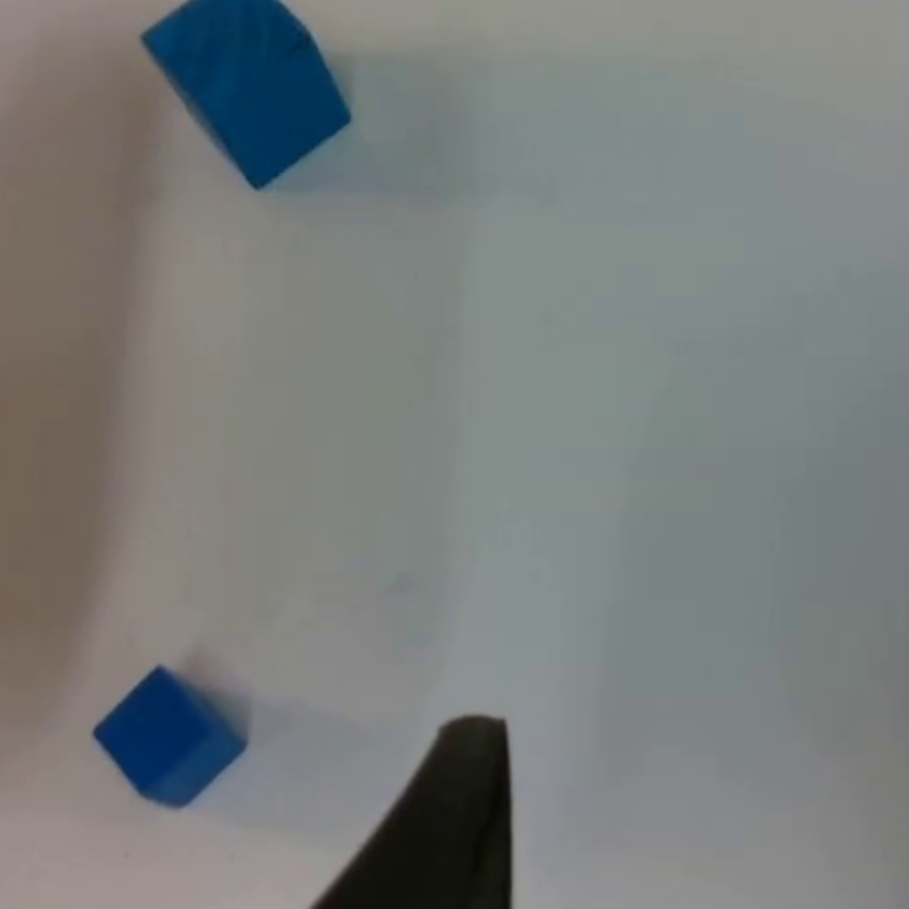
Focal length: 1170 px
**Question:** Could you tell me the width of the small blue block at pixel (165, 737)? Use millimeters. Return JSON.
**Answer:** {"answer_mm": 38}

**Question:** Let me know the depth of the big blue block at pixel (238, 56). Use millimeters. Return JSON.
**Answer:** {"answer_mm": 441}

